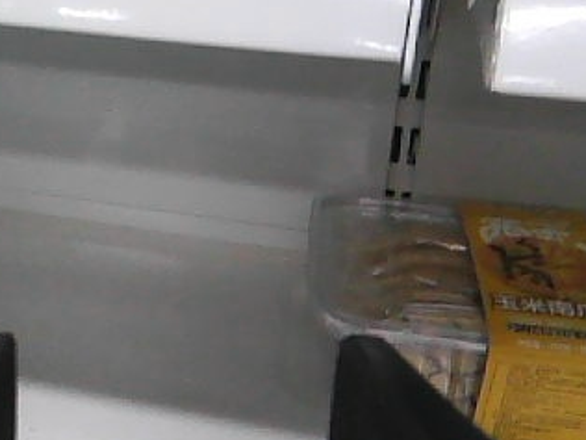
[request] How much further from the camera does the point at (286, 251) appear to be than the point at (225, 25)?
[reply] approx. 442 millimeters
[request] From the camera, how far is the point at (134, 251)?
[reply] approx. 688 millimeters
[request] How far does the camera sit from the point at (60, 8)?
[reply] approx. 263 millimeters
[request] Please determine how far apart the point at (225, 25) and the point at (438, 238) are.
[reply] approx. 313 millimeters
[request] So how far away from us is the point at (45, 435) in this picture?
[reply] approx. 503 millimeters
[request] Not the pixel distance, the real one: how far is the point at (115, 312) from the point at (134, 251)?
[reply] approx. 82 millimeters
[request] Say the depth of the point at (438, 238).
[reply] approx. 546 millimeters
